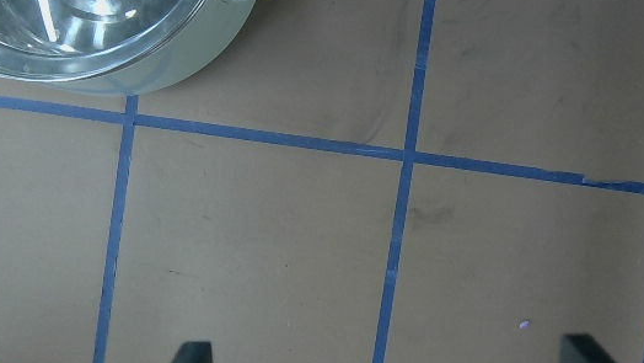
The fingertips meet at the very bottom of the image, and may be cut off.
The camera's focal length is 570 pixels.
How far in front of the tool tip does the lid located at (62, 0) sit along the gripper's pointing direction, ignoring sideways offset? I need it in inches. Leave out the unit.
10.3
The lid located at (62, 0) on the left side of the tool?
Yep
